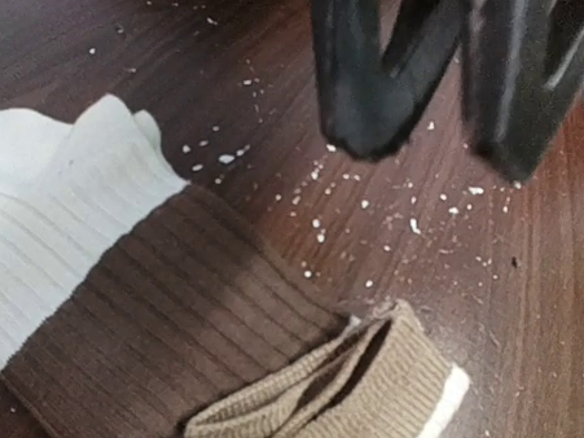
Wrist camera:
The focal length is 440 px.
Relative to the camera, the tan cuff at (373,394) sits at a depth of 10.2 cm.
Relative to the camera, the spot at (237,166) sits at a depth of 15.8 cm.
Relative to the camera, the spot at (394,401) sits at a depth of 10.3 cm.
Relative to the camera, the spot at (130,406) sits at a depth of 9.6 cm.
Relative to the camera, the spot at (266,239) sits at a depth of 14.3 cm.
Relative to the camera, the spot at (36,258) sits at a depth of 11.3 cm.
